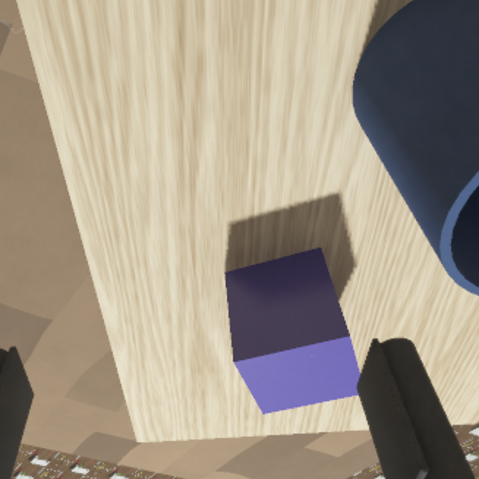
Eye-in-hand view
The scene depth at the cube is 8.7 inches.
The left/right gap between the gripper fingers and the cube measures 1.8 inches to the right.
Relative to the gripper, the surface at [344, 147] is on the right.
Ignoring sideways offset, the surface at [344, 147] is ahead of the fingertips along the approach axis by 4.4 inches.
